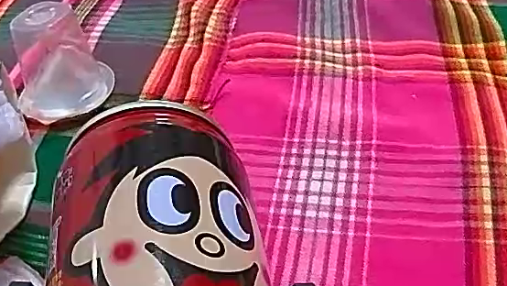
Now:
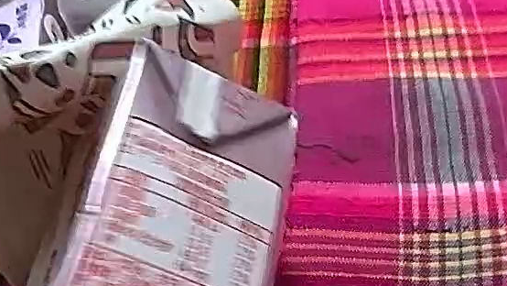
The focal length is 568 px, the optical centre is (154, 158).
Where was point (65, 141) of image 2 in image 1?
out of view
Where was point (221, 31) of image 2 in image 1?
out of view
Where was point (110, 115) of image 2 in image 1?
out of view
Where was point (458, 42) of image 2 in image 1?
out of view
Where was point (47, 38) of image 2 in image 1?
out of view
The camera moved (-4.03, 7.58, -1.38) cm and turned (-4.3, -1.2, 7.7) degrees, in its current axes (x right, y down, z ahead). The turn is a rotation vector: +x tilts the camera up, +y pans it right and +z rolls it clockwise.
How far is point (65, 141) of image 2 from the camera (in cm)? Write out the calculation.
Match in image 1: out of view, so can't triangulate
Estimated depth ≈ 11.4 cm
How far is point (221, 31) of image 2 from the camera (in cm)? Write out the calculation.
Match in image 1: out of view, so can't triangulate
Estimated depth ≈ 12.5 cm
